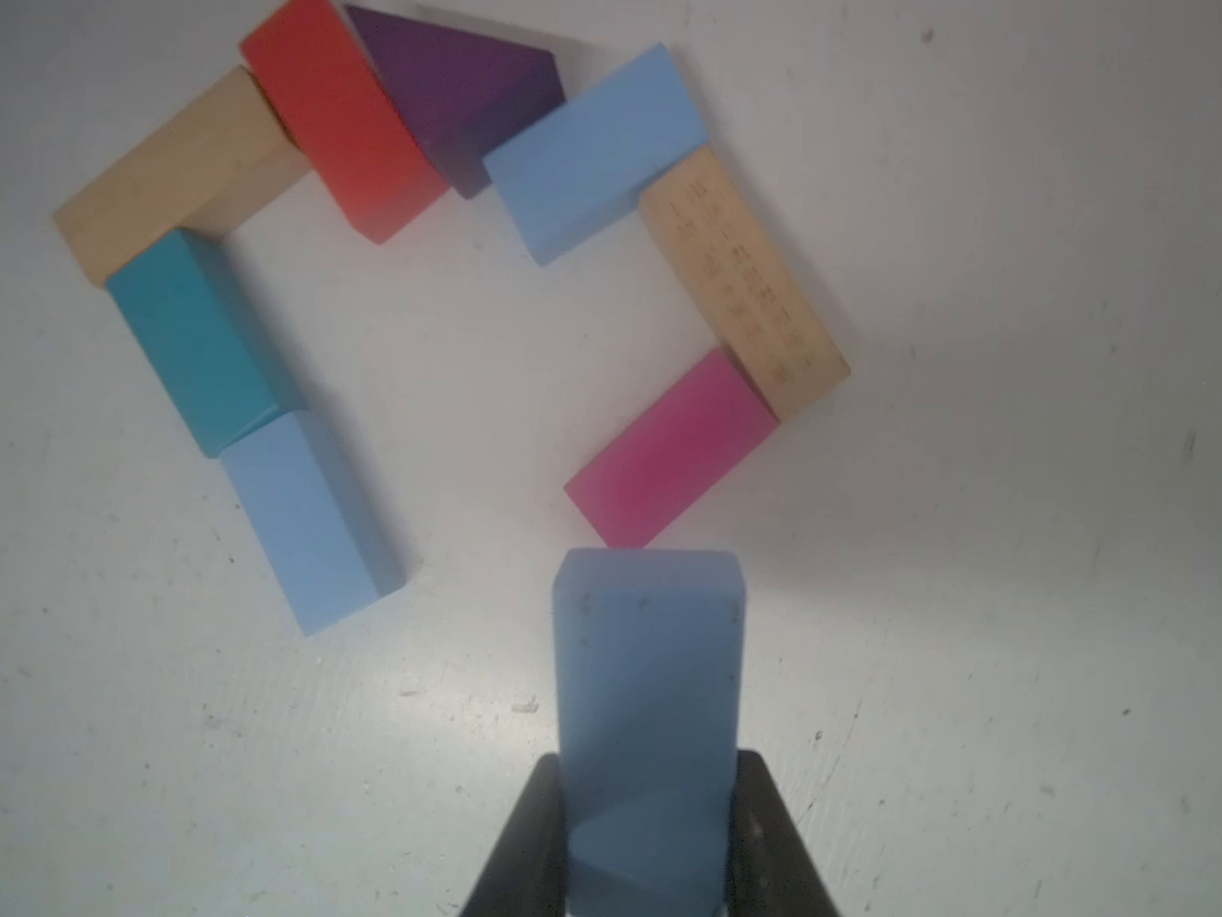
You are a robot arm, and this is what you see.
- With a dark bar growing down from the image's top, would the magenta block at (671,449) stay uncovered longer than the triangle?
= yes
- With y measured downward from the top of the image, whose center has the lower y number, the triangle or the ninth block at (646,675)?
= the triangle
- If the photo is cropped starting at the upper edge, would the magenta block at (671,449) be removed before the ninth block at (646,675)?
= yes
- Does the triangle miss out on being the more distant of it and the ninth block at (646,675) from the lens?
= no
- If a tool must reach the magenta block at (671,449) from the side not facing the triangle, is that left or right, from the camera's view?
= right
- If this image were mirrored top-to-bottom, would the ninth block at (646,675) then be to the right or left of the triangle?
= right
